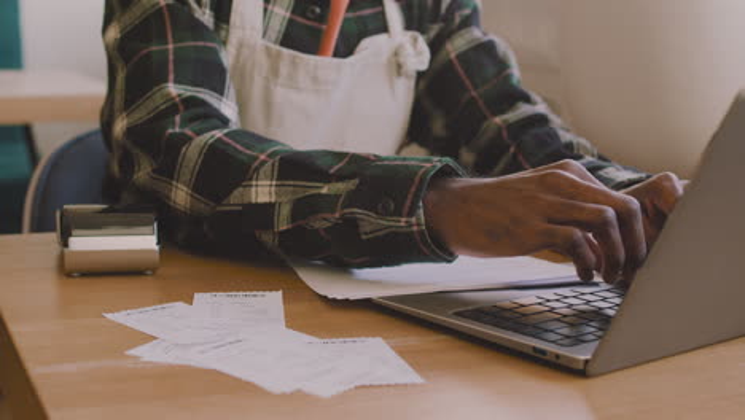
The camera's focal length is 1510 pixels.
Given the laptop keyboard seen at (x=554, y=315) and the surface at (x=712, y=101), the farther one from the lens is the surface at (x=712, y=101).
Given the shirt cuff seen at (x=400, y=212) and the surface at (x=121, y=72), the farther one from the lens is the surface at (x=121, y=72).
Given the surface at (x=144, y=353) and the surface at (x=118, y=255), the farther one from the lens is the surface at (x=118, y=255).
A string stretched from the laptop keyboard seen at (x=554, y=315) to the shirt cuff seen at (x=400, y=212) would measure 0.2 metres.
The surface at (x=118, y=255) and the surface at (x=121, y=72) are 0.3 metres apart.
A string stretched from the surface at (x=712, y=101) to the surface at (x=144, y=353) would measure 1.0 metres.
